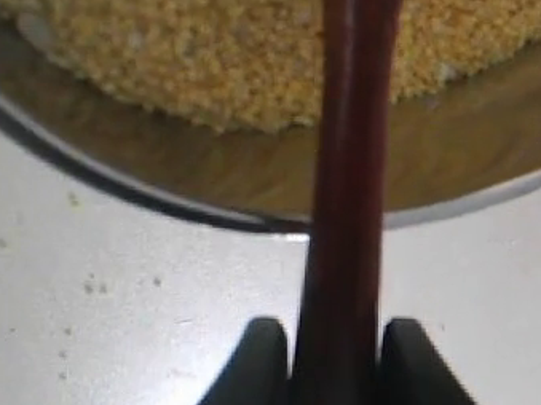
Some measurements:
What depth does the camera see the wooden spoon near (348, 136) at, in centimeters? 9.8cm
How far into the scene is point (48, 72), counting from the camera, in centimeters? 9.3cm
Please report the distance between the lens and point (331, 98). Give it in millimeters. 99mm
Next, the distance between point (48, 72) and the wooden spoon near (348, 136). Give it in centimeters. 3.6cm
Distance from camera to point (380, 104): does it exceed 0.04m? yes
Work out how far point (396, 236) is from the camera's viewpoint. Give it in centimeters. 23.7cm
